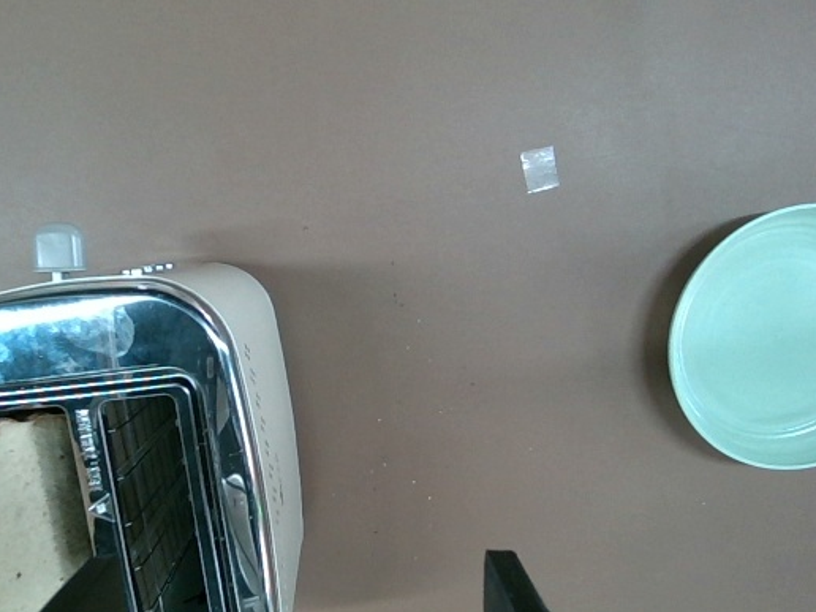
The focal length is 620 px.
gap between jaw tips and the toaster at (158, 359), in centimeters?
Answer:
14.5 centimeters
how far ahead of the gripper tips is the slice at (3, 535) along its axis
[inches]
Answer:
3.8 inches
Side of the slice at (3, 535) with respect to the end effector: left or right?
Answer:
Left
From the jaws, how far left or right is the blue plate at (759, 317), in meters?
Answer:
Right 0.324 meters
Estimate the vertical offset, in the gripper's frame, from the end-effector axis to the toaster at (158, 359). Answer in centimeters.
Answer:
Up 4.1 centimeters
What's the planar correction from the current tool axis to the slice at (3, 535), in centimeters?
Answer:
Left 13.7 centimeters, then down 3.3 centimeters
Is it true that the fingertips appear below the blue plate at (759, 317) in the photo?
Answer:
Yes
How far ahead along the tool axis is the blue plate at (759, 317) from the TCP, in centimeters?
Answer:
30.2 centimeters
